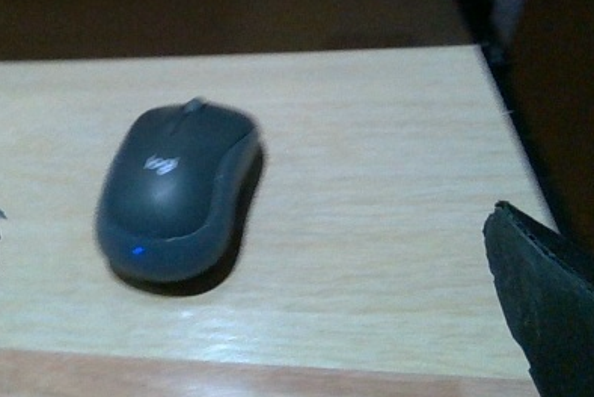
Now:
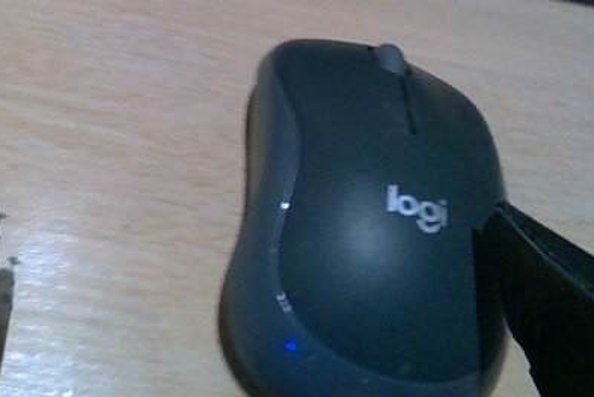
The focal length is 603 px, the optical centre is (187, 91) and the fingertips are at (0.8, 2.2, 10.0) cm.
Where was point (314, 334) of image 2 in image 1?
[116, 226]
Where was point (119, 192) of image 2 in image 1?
[67, 198]
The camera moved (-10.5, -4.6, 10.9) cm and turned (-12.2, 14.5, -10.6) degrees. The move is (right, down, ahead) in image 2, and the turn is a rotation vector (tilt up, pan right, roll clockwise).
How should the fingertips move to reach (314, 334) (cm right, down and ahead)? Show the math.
Same point in image 1: (116, 226)
Lens distortion: small
Without the rotation = (116, 226) rotated by (12.2, -14.5, 10.6) degrees = (-56, 70)
Shift in x = -56 - 314 = -370 px
Pixels from centre = -56 - 187 = -243 px
Depth = (focal length * move right - pixels from centre * move ahead) / shift = (603 * (-10.5) - (-243) * 10.9) / (-370) = (-6331.5 - (-2648.7)) / (-370) = -3682.8 / (-370) = 10.0 cm
Right of the camera = (x - centre x) * depth / focal length = (314 - 187) * 10.0 / 603 = 2.1 cm
Down from the camera = (y - centre y) * depth / focal length = (334 - 91) * 10.0 / 603 = 4.0 cm
Offset = (right, down, depth) - fingertips = (2.1, 4.0, 10.0) - (0.8, 2.2, 10.0) = (1.3, 1.8, 0.0) cm
If I closed now, would that point be between the fingertips? maybe
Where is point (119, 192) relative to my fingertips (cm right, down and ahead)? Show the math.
Same point in image 1: (67, 198)
Lens distortion: small
Without the rotation = (67, 198) rotated by (12.2, -14.5, 10.6) degrees = (-109, 32)
Shift in x = -109 - 119 = -228 px
Pixels from centre = -109 - 187 = -296 px
Depth = (focal length * move right - pixels from centre * move ahead) / shift = (603 * (-10.5) - (-296) * 10.9) / (-228) = (-6331.5 - (-3226.4)) / (-228) = -3105.1 / (-228) = 13.6 cm
Right of the camera = (x - centre x) * depth / focal length = (119 - 187) * 13.6 / 603 = -1.5 cm
Down from the camera = (y - centre y) * depth / focal length = (192 - 91) * 13.6 / 603 = 2.3 cm
Offset = (right, down, depth) - fingertips = (-1.5, 2.3, 13.6) - (0.8, 2.2, 10.0) = (-2.3, 0.1, 3.6) cm
If I closed now, would that point be between the fingertips? no
